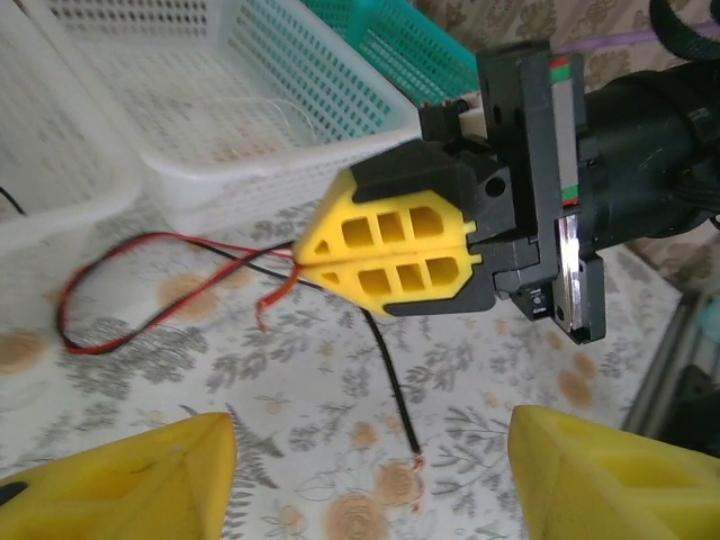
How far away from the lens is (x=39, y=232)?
0.640 feet

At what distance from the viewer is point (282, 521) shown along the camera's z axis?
254 mm

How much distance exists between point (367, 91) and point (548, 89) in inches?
13.78

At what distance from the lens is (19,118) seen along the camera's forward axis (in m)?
0.293

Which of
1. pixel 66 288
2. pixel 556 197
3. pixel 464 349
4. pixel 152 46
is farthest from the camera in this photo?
pixel 152 46

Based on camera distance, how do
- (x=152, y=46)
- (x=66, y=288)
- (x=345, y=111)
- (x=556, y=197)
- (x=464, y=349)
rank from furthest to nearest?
1. (x=152, y=46)
2. (x=345, y=111)
3. (x=464, y=349)
4. (x=66, y=288)
5. (x=556, y=197)

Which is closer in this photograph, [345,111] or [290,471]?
[290,471]

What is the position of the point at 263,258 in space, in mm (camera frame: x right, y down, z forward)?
(-85, -11, 374)

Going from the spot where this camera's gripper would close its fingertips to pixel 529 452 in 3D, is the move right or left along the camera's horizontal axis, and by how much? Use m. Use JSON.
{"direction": "right", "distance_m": 0.030}

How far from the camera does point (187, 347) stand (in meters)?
0.298

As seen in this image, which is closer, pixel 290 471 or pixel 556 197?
pixel 556 197

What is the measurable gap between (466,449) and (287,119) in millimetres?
389

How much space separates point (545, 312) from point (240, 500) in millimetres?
202

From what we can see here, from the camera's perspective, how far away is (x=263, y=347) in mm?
321

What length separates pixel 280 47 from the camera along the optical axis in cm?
49.2

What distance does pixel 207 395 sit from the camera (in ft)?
0.929

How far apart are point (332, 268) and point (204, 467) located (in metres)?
0.085

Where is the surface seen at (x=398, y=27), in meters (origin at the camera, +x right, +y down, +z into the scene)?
(0.054, -0.374, 0.669)

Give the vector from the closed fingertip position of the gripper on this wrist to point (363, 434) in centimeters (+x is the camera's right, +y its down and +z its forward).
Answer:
(-0.2, 8.1, 21.4)

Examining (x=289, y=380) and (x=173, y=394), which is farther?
(x=289, y=380)

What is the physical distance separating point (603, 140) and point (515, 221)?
35 mm

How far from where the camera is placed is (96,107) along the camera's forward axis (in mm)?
260

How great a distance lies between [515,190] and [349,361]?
23.4 centimetres

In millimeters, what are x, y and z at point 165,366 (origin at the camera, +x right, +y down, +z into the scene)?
(-129, 62, 285)

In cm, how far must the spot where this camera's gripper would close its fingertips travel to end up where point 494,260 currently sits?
7.0

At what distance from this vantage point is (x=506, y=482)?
32.8cm

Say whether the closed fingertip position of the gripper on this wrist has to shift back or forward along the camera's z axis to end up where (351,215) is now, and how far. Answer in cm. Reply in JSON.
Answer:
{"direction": "forward", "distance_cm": 4.7}
